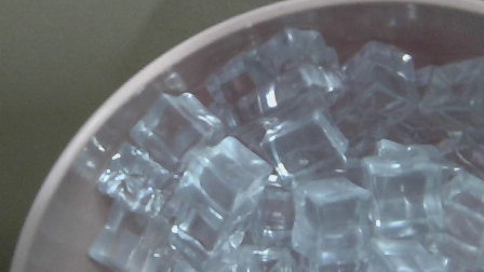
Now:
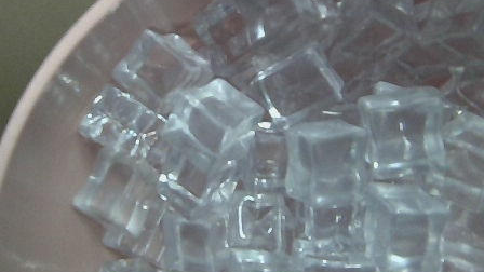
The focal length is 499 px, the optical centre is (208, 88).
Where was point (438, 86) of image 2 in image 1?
[437, 145]
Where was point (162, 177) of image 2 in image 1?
[174, 228]
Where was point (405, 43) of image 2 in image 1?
[407, 109]
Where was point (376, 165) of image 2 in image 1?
[378, 223]
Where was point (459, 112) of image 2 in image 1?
[457, 170]
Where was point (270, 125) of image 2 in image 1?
[276, 178]
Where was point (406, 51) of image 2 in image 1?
[408, 116]
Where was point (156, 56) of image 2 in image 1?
[171, 117]
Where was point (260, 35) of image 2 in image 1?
[272, 102]
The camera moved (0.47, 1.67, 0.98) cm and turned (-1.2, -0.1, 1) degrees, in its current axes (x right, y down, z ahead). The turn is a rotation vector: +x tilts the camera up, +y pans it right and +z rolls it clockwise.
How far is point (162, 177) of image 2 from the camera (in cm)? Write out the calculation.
Same point in image 1: (174, 228)
Lens distortion: small
Without the rotation = (174, 228) rotated by (1.2, 0.1, -1) degrees = (177, 217)
Parallax in y = 217 - 177 = 40 px
Pixels from centre = 217 - 88 = 129 px
Depth = (focal length * move down - pixels from centre * move ahead) / parallax = (499 * 1.67 - 129 * 0.98) / 40 = (833.33 - 126.42) / 40 = 706.91 / 40 = 17.7 cm
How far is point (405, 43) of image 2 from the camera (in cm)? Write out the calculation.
Same point in image 1: (407, 109)
Lens distortion: small
Without the rotation = (407, 109) rotated by (1.2, 0.1, -1) degrees = (408, 95)
Parallax in y = 95 - 43 = 52 px
Pixels from centre = 95 - 88 = 7 px
Depth = (focal length * move down - pixels from centre * move ahead) / parallax = (499 * 1.67 - 7 * 0.98) / 52 = (833.33 - 6.86) / 52 = 826.47 / 52 = 15.9 cm
